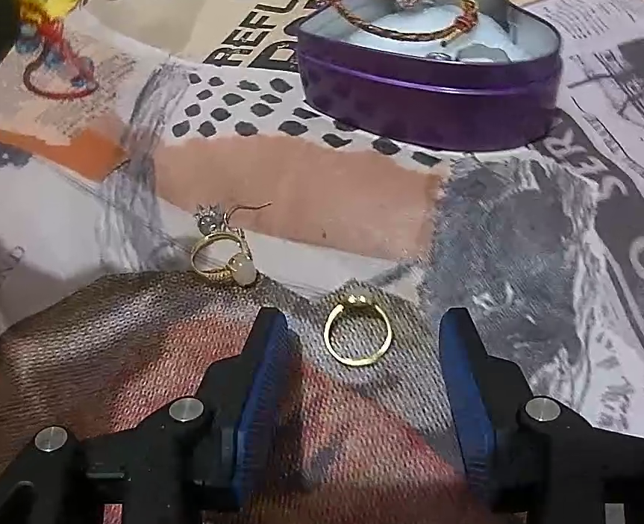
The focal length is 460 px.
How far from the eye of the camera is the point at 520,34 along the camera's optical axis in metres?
0.154

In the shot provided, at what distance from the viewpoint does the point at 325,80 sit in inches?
6.38

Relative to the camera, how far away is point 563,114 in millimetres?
156

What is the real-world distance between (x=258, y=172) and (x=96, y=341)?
3.20 inches

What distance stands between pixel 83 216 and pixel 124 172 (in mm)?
25

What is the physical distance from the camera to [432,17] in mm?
174

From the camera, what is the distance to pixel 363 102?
15.7 centimetres

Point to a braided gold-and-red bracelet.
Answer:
(410, 12)

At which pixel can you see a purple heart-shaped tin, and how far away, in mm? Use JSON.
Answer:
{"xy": [433, 89], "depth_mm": 137}

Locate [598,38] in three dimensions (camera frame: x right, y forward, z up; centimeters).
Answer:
(13.6, 17.8, 10.8)

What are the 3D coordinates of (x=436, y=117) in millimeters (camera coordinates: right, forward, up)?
(38, 145, 48)

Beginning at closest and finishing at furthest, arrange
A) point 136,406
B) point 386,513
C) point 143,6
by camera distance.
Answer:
point 386,513 < point 136,406 < point 143,6

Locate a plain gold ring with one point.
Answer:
(362, 360)

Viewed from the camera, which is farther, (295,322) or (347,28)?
(347,28)

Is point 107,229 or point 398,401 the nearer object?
point 398,401

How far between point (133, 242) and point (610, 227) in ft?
0.512

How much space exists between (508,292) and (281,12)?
0.666 feet

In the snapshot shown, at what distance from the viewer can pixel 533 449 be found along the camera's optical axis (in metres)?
0.070

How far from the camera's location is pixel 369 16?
0.574ft

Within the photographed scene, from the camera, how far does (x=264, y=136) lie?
172mm

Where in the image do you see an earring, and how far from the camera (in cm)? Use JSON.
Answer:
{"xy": [213, 219], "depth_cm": 15.7}

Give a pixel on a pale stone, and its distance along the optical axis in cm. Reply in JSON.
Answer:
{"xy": [245, 272], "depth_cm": 14.5}
